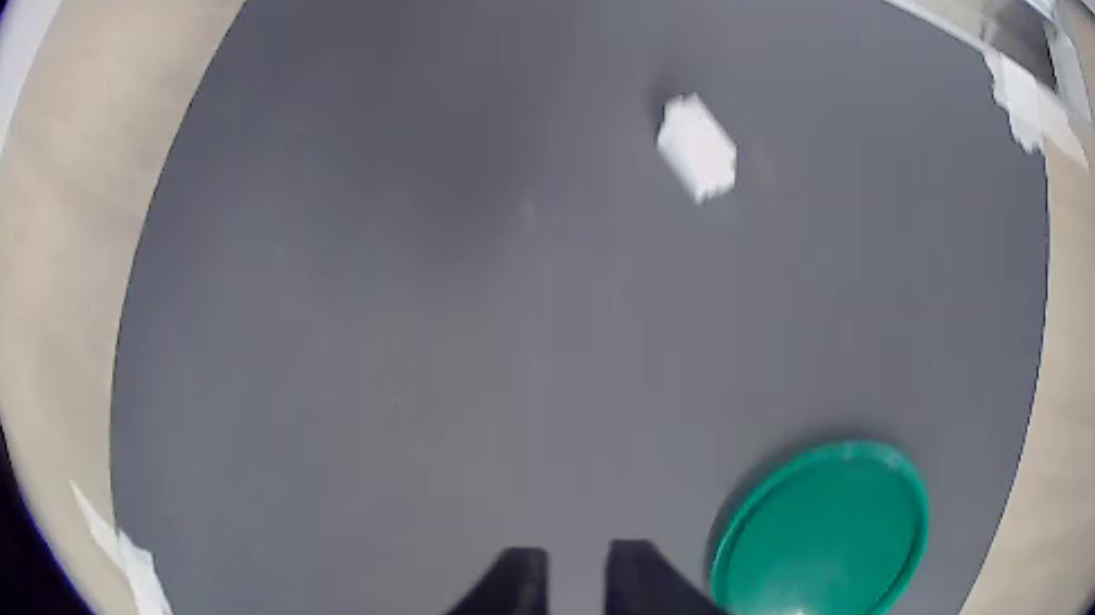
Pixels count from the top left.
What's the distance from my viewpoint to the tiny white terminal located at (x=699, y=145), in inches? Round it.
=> 8 in
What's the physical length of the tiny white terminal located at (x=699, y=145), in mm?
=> 33 mm
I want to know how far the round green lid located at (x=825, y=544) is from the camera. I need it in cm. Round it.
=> 18 cm
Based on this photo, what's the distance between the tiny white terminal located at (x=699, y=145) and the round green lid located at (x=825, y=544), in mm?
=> 144 mm
